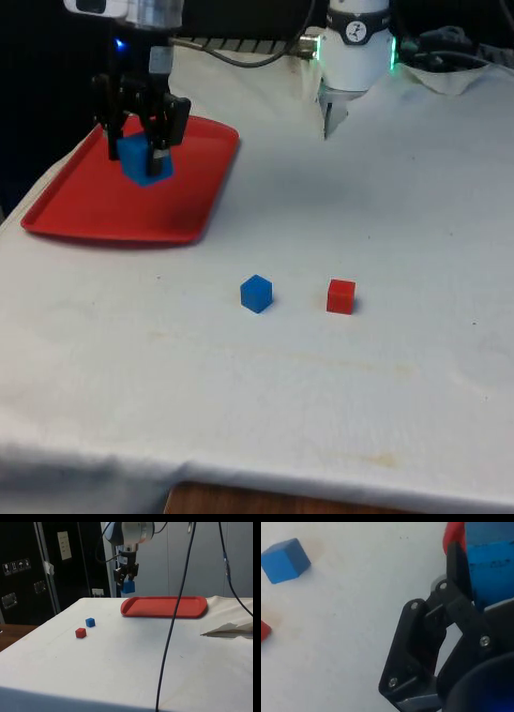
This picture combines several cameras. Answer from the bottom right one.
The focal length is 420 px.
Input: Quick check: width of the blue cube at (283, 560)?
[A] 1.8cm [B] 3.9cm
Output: B
